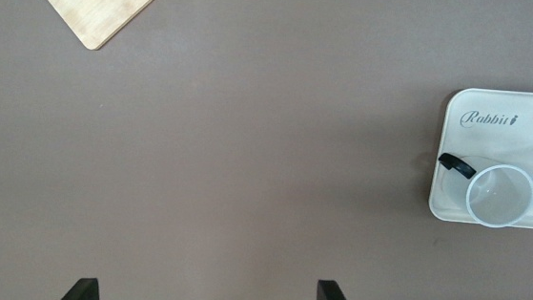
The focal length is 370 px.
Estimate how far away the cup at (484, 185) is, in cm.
55.8
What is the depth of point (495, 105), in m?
0.584
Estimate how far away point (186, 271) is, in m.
0.681
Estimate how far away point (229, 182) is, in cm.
64.1
